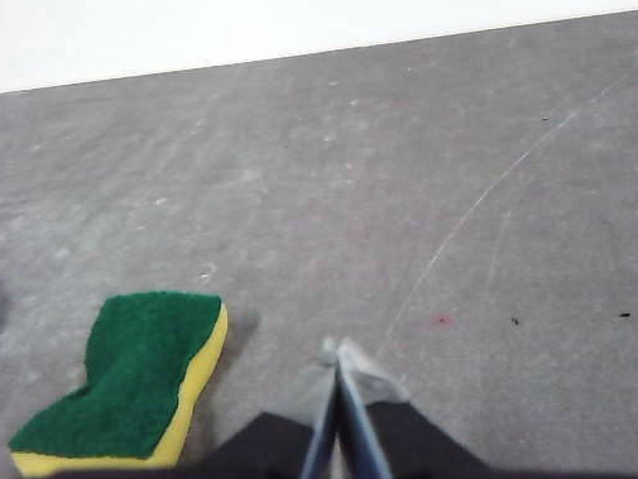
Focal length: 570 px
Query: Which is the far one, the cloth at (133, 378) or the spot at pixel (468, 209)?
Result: the spot at pixel (468, 209)
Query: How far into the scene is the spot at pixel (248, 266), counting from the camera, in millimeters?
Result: 377 millimeters
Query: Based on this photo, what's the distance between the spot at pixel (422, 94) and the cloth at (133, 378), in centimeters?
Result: 42.1 centimeters
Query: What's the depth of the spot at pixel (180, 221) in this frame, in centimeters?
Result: 44.2 centimeters
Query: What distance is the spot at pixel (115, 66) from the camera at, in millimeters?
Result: 815 millimeters
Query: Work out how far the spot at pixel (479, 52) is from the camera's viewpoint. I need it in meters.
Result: 0.647 meters
